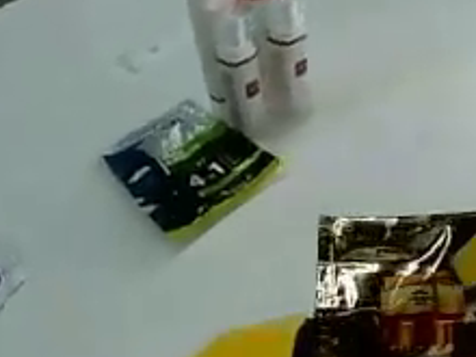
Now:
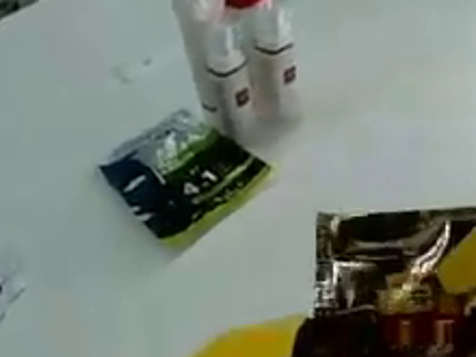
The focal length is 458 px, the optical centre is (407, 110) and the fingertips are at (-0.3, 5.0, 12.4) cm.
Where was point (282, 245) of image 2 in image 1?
[286, 243]
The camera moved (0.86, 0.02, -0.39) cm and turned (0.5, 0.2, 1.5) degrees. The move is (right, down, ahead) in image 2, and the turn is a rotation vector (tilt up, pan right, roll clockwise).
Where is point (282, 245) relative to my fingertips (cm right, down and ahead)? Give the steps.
Same point in image 1: (286, 243)
Lens distortion: too large to triangulate
Depth by eye ≈ 32.4 cm
Right of the camera ≈ -9.4 cm
Down from the camera ≈ 10.2 cm
From the fingertips = (right, down, depth) - fingertips = (-9.4, 10.2, 32.4) - (-0.3, 5.0, 12.4) = (-9.1, 5.2, 20.0) cm
Between the fingers? no
